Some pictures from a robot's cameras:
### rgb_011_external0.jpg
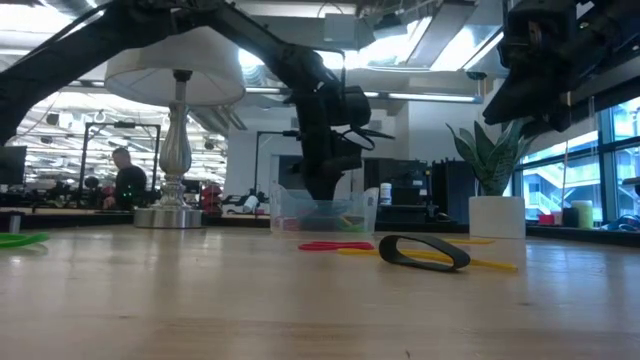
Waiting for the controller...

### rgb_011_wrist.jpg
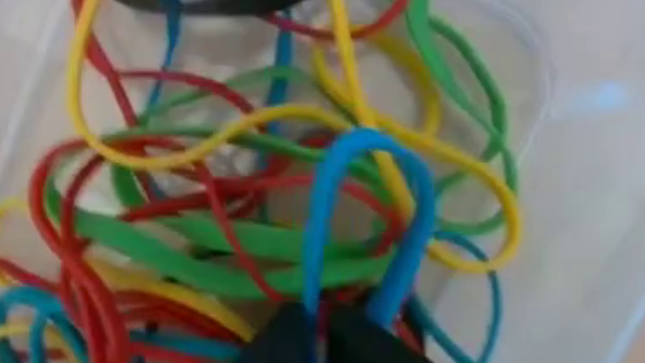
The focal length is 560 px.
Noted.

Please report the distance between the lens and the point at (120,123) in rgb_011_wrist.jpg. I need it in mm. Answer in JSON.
{"value_mm": 132}
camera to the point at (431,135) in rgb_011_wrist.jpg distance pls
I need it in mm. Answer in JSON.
{"value_mm": 133}
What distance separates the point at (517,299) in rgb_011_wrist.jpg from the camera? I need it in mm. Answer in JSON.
{"value_mm": 140}
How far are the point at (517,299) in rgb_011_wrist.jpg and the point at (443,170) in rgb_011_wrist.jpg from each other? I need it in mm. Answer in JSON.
{"value_mm": 37}
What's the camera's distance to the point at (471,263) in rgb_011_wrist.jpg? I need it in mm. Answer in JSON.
{"value_mm": 127}
